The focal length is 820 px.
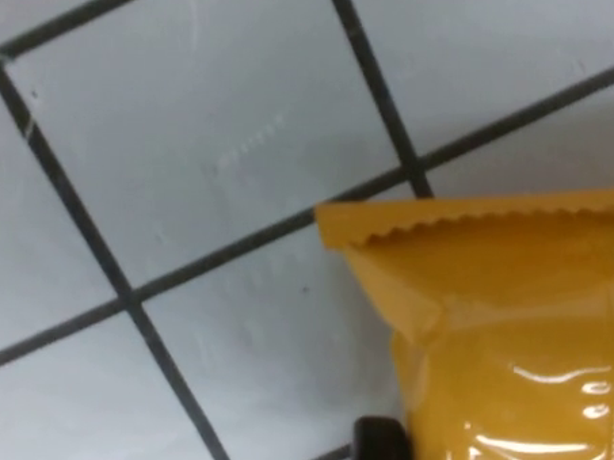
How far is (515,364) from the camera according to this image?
103 mm

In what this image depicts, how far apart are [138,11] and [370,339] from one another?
6.2 cm

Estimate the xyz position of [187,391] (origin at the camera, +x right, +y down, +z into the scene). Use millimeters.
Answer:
(-20, 27, 135)

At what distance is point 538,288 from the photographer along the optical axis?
10.5 centimetres

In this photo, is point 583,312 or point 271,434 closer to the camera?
point 583,312

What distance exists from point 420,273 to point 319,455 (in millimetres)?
47

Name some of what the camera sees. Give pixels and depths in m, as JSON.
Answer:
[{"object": "glossy orange foil snack packet", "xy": [567, 387], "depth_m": 0.104}]

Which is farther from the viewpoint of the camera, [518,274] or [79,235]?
[79,235]

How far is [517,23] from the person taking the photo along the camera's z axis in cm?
12.3

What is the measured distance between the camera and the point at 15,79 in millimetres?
122

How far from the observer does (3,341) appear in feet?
0.43

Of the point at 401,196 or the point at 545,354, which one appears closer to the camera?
the point at 545,354

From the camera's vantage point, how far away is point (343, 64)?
0.404 ft

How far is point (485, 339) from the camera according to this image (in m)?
0.10

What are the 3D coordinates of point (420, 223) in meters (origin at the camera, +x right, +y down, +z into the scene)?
(0.016, -0.001, 0.113)

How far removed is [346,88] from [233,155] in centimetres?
2.0

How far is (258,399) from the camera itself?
0.14 metres
